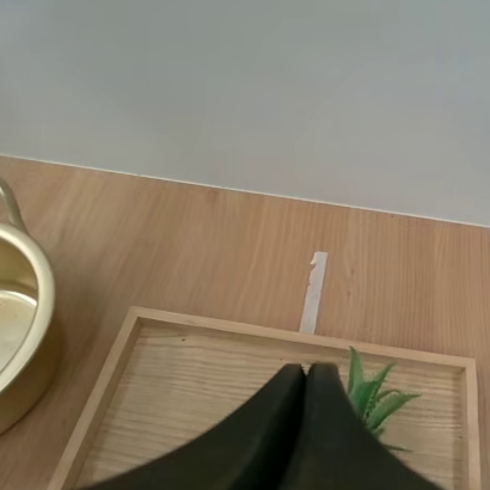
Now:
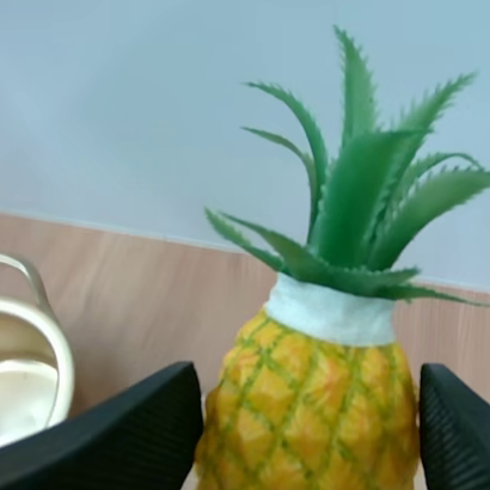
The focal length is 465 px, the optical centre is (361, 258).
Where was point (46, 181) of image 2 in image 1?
[13, 109]
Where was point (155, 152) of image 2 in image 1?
[131, 72]
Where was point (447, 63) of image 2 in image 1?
out of view
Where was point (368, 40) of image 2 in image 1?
out of view
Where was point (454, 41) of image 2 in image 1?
out of view
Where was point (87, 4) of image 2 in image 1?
out of view
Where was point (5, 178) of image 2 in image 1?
out of view
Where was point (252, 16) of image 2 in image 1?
out of view
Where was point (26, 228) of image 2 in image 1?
out of view
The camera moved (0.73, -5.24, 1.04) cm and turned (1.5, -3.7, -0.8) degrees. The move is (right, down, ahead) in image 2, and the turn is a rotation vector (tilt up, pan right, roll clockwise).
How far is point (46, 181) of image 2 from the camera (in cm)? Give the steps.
Same point in image 1: (13, 109)
Lens distortion: too large to triangulate
Depth ≈ 40.2 cm
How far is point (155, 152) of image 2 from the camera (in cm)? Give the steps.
Same point in image 1: (131, 72)
Lens distortion: small
With the camera's turn undone = (131, 72) rotated by (-1.5, 3.7, 0.8) degrees = (172, 88)
Shift in y = 88 − 152 = -64 px
Pixels from centre = 88 − 258 = -170 px
Depth = (focal length × move down − pixels from centre × move ahead) / shift = (465 × (-5.24) − (-170) × 1.04) / (-64) = (-2436.6 − (-176.8)) / (-64) = -2259.8 / (-64) = 35.3 cm
